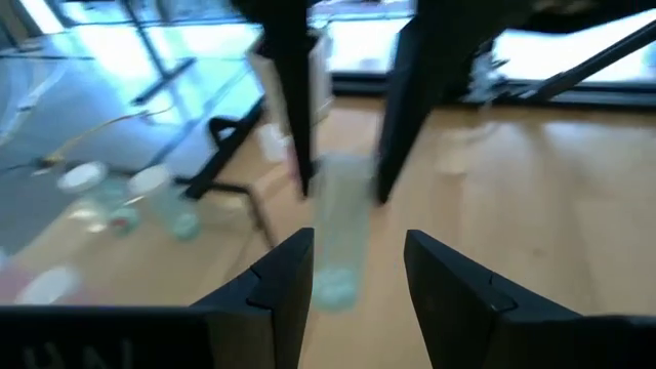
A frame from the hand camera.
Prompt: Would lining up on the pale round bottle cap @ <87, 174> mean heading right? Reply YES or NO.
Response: NO

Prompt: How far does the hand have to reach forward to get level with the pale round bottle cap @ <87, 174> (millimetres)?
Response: 147 mm

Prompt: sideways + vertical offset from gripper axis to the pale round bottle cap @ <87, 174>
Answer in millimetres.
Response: left by 200 mm; down by 22 mm

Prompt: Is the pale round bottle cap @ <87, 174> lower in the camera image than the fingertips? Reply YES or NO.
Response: NO

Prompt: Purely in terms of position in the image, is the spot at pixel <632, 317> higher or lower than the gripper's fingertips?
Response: lower

